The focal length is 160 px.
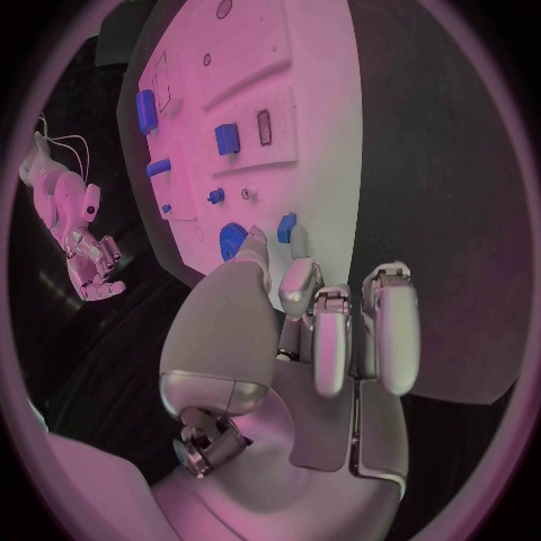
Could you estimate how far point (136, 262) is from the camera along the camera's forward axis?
884 mm

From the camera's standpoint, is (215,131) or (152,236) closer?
(215,131)

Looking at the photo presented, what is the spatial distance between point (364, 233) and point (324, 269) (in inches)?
2.12

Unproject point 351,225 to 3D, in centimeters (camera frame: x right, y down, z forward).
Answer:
(7.0, -3.2, 12.5)

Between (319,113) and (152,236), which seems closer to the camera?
(319,113)

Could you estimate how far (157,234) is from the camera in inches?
16.78

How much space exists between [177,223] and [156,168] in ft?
0.429

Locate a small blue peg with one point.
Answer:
[287, 229]

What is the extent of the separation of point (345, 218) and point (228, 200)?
0.469ft

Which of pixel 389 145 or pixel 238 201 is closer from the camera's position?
pixel 389 145

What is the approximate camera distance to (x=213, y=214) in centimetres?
21.7

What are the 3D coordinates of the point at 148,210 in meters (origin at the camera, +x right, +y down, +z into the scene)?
(-0.406, -0.158, 0.386)

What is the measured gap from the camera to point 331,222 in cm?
13.3

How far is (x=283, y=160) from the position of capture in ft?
0.396

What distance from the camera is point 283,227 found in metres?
0.138

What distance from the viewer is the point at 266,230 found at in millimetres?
178

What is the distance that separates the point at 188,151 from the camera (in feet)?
0.586

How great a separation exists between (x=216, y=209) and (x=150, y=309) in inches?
36.26
